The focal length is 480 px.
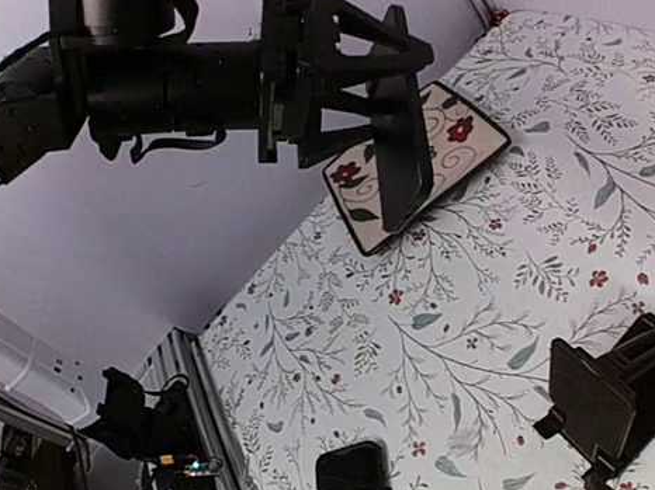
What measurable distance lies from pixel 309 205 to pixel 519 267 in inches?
15.99

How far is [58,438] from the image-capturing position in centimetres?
72.0

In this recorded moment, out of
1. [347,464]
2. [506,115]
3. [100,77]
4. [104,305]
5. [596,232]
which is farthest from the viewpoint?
[104,305]

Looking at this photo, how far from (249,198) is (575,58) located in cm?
49.4

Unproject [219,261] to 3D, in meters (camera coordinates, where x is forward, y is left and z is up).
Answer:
(0.736, 0.168, -0.025)

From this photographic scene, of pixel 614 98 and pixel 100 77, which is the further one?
pixel 614 98

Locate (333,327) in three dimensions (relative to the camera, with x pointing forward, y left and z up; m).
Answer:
(0.522, -0.007, -0.091)

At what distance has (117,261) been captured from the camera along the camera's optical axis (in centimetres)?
66.7

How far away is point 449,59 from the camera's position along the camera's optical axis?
0.73m

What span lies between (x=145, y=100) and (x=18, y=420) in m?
0.70

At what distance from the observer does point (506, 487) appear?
30.8cm

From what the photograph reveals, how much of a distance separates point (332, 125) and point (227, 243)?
24.6cm

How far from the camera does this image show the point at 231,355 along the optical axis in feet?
2.02

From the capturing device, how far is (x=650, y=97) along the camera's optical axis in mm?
408

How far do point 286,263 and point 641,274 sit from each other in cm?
44.6

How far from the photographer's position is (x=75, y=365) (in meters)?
0.46

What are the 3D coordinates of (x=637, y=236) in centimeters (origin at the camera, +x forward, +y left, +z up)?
(34.7, -26.1, 1.1)

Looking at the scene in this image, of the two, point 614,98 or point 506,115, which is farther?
point 506,115

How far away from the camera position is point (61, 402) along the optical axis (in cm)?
43.6

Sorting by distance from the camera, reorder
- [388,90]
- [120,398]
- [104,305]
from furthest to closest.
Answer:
[104,305] → [120,398] → [388,90]

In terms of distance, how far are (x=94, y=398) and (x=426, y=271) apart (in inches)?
15.09

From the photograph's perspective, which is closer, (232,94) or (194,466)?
(232,94)

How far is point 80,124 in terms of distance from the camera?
263 millimetres
